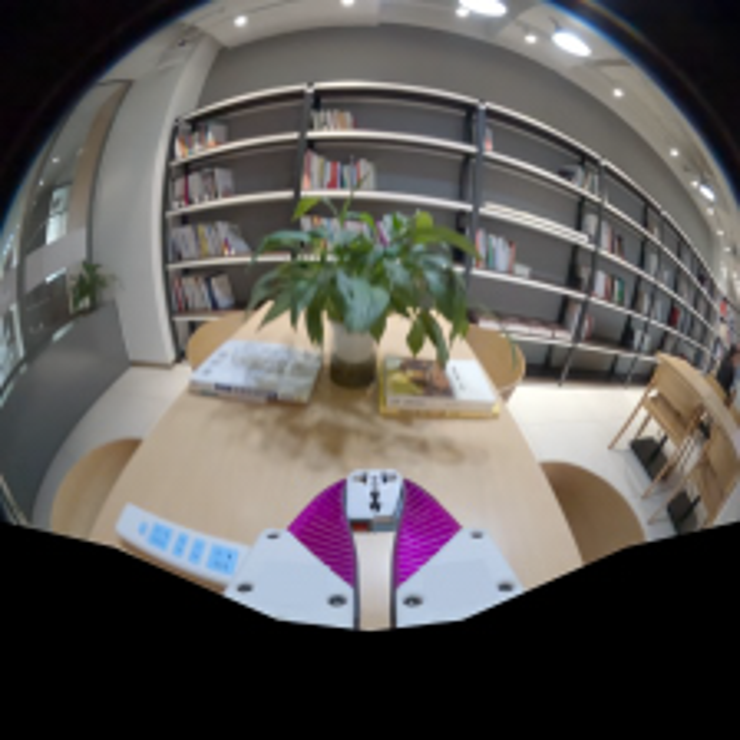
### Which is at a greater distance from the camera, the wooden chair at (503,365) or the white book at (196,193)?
white book

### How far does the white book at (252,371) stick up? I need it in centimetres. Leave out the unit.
3.7

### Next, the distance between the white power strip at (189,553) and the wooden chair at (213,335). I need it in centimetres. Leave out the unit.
78.9

